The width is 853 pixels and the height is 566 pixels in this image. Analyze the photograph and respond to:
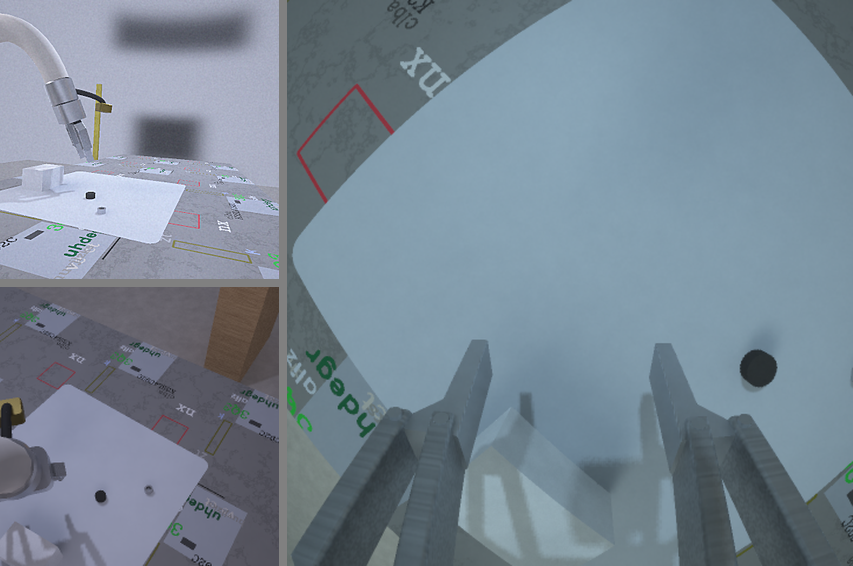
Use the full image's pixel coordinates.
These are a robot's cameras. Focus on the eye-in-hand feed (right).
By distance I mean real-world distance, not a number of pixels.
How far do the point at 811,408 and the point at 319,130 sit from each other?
0.407 meters

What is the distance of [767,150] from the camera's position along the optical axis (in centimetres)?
19.9

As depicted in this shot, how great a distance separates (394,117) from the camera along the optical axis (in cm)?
20.9

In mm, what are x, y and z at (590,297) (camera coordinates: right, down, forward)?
(12, 8, 211)

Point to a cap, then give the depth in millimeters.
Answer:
(758, 368), 197 millimeters

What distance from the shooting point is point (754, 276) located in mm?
205

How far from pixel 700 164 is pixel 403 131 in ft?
0.620

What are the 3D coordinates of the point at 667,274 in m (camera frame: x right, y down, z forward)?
(0.056, -0.005, 0.208)

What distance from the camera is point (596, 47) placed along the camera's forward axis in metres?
0.200

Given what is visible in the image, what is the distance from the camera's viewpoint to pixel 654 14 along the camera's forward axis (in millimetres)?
196

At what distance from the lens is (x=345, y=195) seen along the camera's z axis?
21.4 centimetres

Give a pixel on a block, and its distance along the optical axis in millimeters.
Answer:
(532, 499), 167 millimeters

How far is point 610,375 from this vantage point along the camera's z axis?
0.699 feet

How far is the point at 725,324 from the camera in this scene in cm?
20.8

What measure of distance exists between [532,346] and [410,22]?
0.808 feet

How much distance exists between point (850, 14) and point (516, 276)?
1.142 feet
